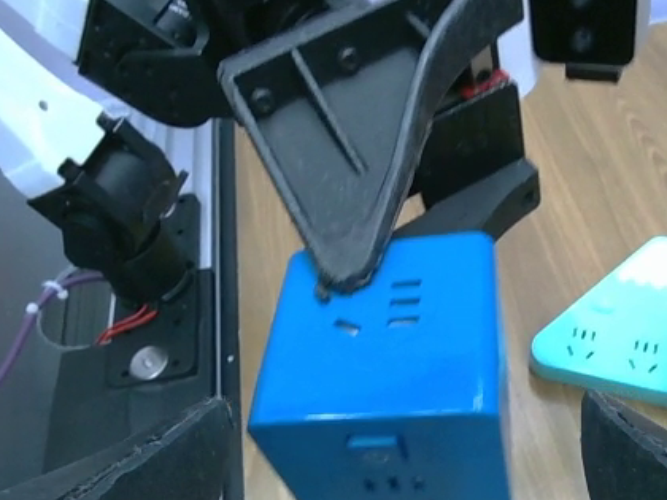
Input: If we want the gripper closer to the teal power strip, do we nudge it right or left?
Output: right
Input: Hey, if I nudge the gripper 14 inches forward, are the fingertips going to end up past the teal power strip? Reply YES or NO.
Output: YES
